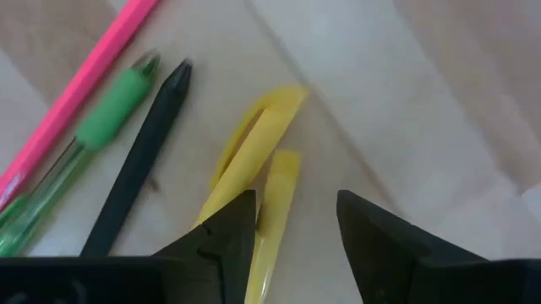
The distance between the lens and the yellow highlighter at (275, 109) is 103 mm.
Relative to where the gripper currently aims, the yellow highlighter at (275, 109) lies 9 mm left and 35 mm up.
